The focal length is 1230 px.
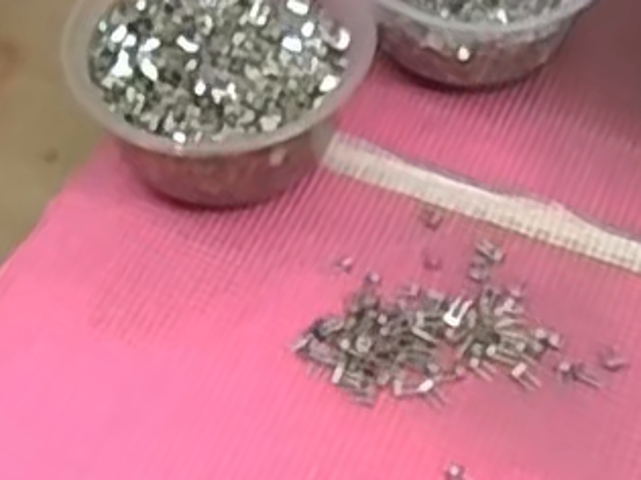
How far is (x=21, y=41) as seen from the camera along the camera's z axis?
1.851ft

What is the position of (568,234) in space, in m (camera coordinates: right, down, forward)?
(0.094, -0.002, 0.474)

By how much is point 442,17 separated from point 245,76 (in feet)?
0.299

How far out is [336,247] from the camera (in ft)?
1.555

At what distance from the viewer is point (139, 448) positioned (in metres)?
0.425

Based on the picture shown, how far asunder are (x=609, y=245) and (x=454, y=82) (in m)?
0.093

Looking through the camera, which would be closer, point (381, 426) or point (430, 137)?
point (381, 426)

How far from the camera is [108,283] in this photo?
464mm

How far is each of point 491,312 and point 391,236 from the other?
0.166 feet

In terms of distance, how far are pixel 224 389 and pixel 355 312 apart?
0.184 ft

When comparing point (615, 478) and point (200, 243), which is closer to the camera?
point (615, 478)

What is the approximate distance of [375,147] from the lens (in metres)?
0.502

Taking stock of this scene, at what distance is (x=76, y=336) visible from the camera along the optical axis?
1.475 ft

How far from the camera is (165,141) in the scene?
1.458 feet

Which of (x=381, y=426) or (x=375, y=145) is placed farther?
(x=375, y=145)

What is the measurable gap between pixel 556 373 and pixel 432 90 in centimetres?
14.1

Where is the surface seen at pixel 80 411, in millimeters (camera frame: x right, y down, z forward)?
(-84, 60, 431)

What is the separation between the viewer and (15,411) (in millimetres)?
431

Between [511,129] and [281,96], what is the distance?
4.26 inches

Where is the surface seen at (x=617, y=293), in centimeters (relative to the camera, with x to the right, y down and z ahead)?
(10.9, 2.0, 45.9)

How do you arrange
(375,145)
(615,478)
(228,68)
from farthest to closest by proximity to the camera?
(375,145) > (228,68) > (615,478)

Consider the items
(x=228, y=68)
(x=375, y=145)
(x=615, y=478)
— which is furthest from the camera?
(x=375, y=145)

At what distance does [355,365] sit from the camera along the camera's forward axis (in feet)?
1.444
